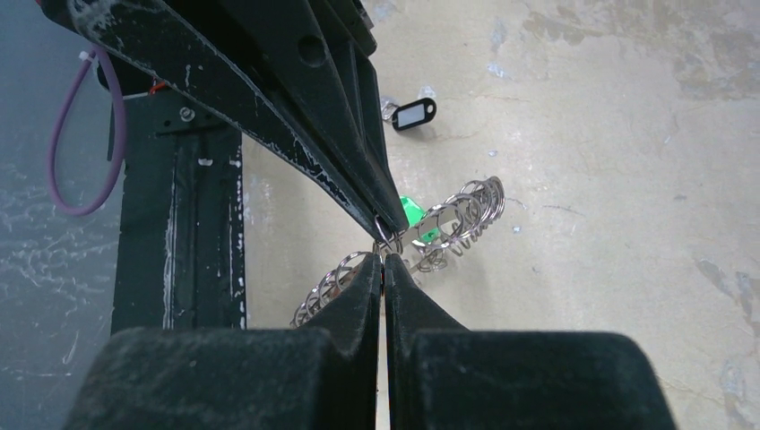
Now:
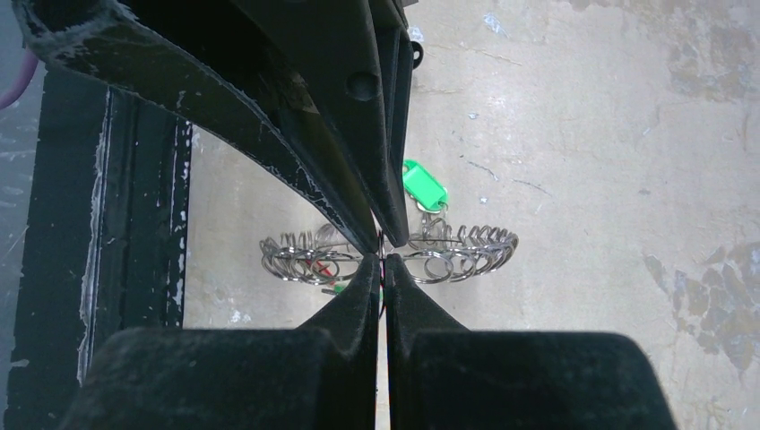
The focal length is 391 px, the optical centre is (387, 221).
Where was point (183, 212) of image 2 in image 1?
[240, 279]
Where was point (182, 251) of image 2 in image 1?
[242, 314]
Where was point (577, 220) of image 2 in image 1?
[615, 235]
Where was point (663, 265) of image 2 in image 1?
[720, 268]
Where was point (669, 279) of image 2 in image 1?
[730, 283]
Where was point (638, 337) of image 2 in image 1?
[711, 347]
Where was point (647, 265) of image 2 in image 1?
[702, 270]
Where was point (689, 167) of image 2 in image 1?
[722, 167]
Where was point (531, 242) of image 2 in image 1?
[572, 263]
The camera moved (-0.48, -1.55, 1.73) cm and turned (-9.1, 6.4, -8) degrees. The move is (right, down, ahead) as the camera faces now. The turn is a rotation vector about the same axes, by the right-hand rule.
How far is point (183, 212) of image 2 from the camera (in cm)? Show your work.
Match in image 1: (240, 279)
Lens distortion: small
Without the rotation = (240, 279) rotated by (9.1, -6.4, 8) degrees = (186, 193)
Shift in y = 193 − 212 = -19 px
Pixels from centre = 193 − 221 = -28 px
Depth = (focal length × move down − pixels from centre × move ahead) ÷ shift = (391 × (-1.55) − (-28) × 1.73) ÷ (-19) = (-606.05 − (-48.44)) ÷ (-19) = -557.61 ÷ (-19) = 29.3 cm
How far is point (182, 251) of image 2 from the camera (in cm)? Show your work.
Match in image 1: (242, 314)
Lens distortion: small
Without the rotation = (242, 314) rotated by (9.1, -6.4, 8) degrees = (186, 229)
Shift in y = 229 − 251 = -22 px
Pixels from centre = 229 − 221 = 8 px
Depth = (focal length × move down − pixels from centre × move ahead) ÷ shift = (391 × (-1.55) − 8 × 1.73) ÷ (-22) = (-606.05 − 13.84) ÷ (-22) = -619.89 ÷ (-22) = 28.2 cm
